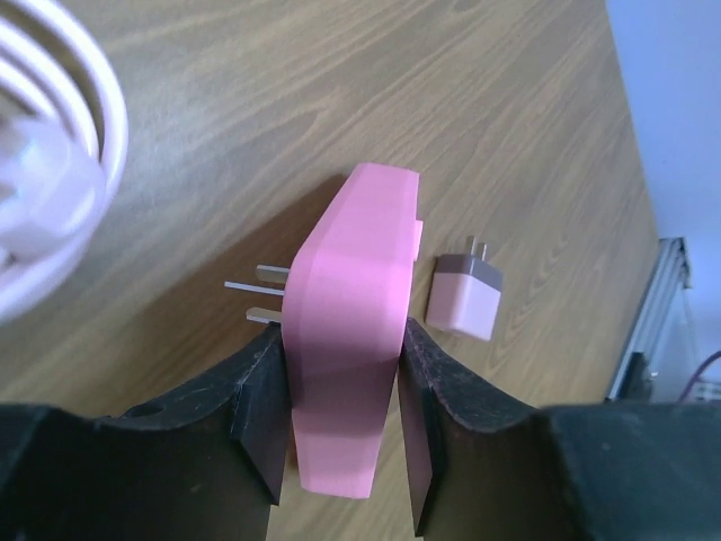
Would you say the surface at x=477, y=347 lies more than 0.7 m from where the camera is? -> No
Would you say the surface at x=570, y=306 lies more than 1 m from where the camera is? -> No
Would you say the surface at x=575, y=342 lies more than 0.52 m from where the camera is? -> No
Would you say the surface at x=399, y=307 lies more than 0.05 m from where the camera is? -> Yes
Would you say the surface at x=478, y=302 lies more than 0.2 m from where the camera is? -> Yes
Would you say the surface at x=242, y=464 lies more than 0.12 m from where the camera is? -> No
